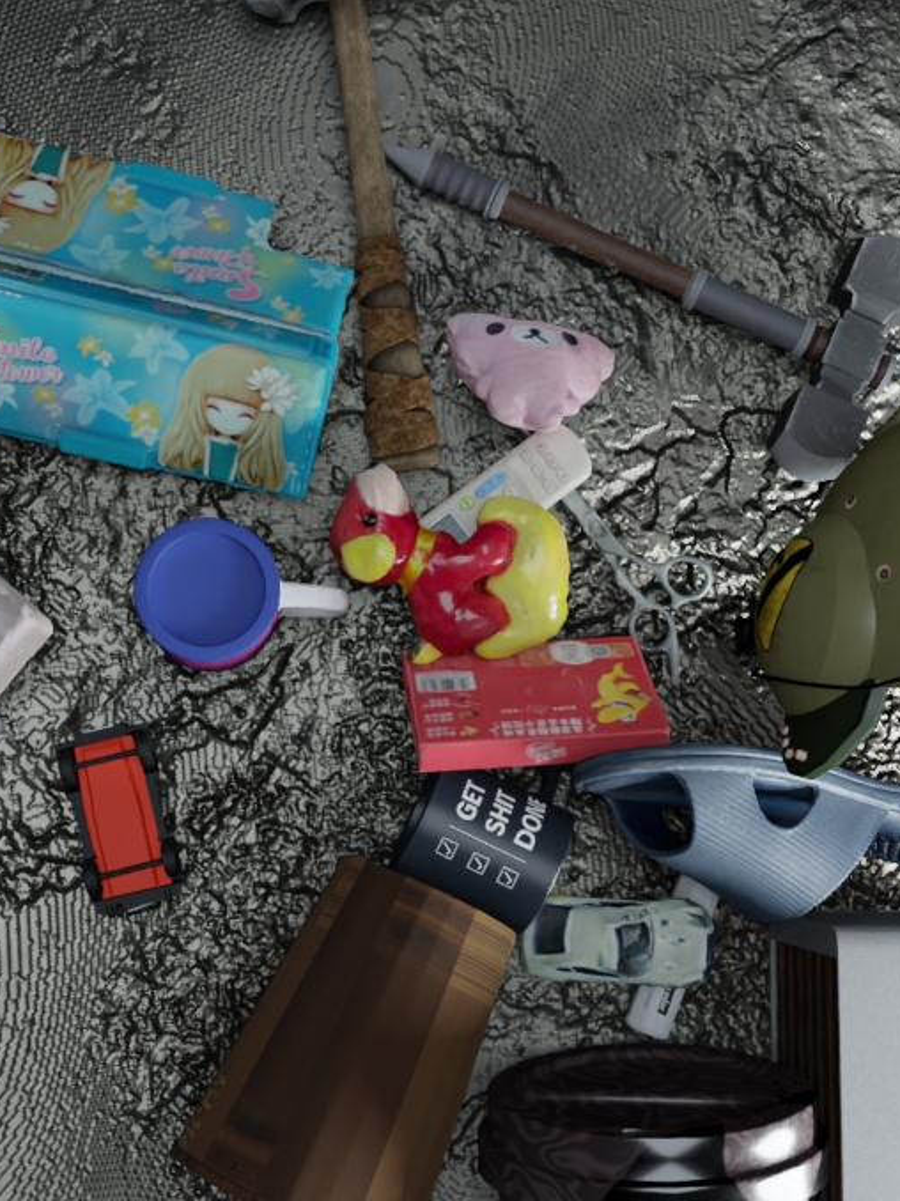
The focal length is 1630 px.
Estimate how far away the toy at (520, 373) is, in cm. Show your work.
Opposite edges: (448, 346), (613, 371)
True size ≈ 9.3 cm
Apparent size = √((613 - 448)² + (371 - 346)²) = 167 px
Distance from the camera = focal length · true size / apparent size = 1630 · 9.3 / 167 = 90.8 cm
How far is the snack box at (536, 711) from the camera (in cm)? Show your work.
Opposite edges: (411, 723), (656, 688)
True size ≈ 13.3 cm
Apparent size = √((656 - 411)² + (723 - 688)²) = 247 px
Distance from the camera = focal length · true size / apparent size = 1630 · 13.3 / 247 = 87.8 cm
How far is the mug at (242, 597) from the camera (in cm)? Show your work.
Opposite edges: (132, 593), (347, 593)
True size ≈ 11.5 cm
Apparent size = 347 - 132 = 215 px
Distance from the camera = focal length · true size / apparent size = 1630 · 11.5 / 215 = 87.2 cm
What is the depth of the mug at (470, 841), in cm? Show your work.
Opposite edges: (552, 769), (481, 911)
True size ≈ 8.6 cm
Apparent size = √((552 - 481)² + (911 - 769)²) = 159 px
Distance from the camera = focal length · true size / apparent size = 1630 · 8.6 / 159 = 88.2 cm
